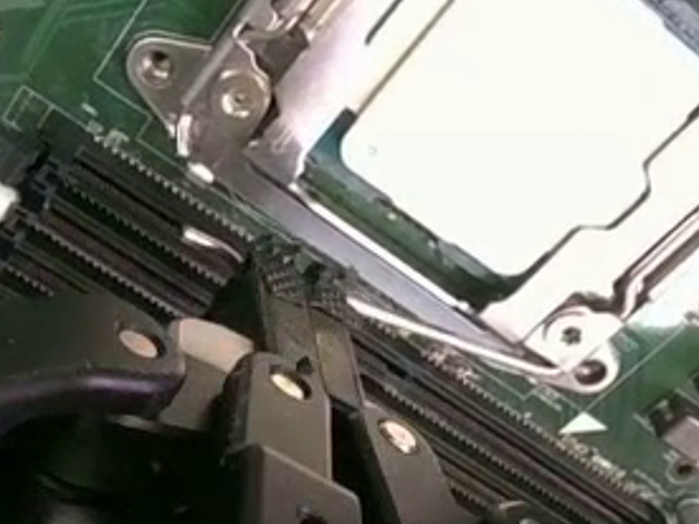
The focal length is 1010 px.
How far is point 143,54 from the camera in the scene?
0.155m

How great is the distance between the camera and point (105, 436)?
0.337 ft

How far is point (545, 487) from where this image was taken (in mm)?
198

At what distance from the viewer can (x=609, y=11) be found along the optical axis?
14.9cm

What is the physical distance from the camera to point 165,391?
0.106 metres

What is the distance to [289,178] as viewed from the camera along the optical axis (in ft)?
0.522

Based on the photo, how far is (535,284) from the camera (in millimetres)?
171

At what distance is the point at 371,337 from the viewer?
180 millimetres

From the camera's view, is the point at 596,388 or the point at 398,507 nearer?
the point at 398,507

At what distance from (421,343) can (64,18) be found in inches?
3.24

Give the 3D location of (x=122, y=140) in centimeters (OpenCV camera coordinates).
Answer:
(-3.7, -2.0, 16.3)

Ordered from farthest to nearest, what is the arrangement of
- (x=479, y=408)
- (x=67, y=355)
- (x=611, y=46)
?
(x=479, y=408), (x=611, y=46), (x=67, y=355)

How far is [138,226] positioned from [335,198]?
3.3 cm

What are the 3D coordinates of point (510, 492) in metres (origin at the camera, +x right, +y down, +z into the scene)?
(0.031, 0.045, 0.198)

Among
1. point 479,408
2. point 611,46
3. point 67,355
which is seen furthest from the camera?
point 479,408

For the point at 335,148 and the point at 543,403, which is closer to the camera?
the point at 335,148

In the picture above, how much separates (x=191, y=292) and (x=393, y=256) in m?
0.035

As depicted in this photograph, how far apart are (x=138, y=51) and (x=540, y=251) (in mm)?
71

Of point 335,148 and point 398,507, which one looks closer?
point 398,507

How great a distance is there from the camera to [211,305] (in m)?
0.163

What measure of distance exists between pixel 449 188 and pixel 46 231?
0.065m

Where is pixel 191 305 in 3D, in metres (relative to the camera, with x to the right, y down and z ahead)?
(-0.028, 0.008, 0.175)

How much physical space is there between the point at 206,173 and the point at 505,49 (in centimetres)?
4.9
